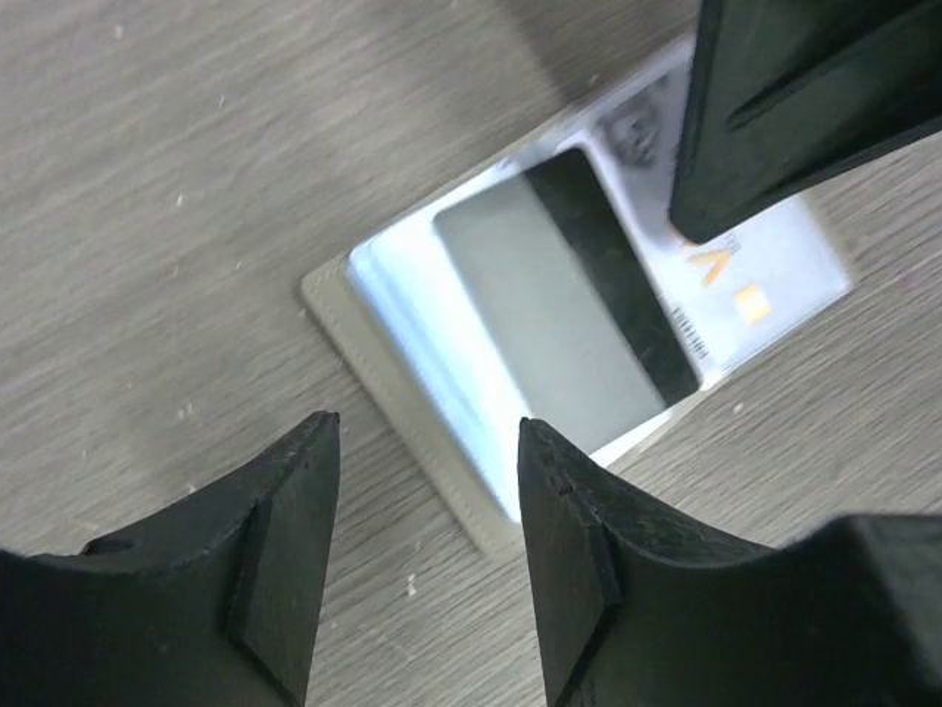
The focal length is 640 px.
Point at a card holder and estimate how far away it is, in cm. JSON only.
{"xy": [402, 376], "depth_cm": 19.5}
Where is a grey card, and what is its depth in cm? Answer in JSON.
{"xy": [543, 317], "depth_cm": 19.1}
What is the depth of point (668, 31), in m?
0.213
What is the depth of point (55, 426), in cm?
18.1
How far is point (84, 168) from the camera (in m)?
0.185
